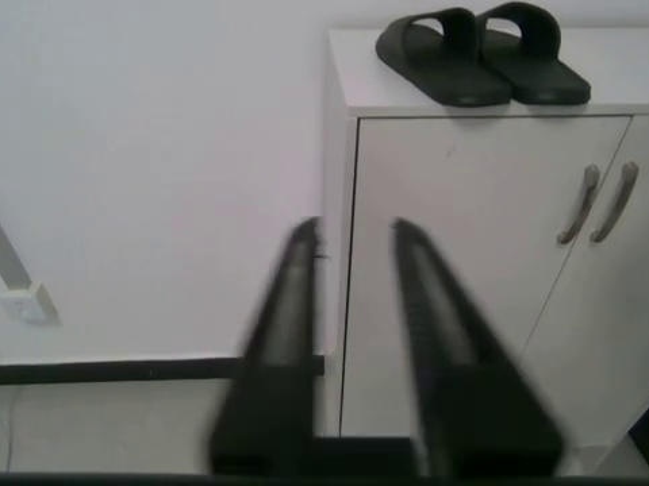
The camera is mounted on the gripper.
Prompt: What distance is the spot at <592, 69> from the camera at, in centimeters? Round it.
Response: about 43 cm

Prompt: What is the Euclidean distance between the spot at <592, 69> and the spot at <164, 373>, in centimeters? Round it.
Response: about 86 cm

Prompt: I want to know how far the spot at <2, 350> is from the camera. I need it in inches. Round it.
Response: about 32 in

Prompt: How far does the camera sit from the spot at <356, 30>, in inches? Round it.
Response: about 21 in

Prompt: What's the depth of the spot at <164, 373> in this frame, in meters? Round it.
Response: about 0.88 m

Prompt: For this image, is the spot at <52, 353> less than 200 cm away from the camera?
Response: yes

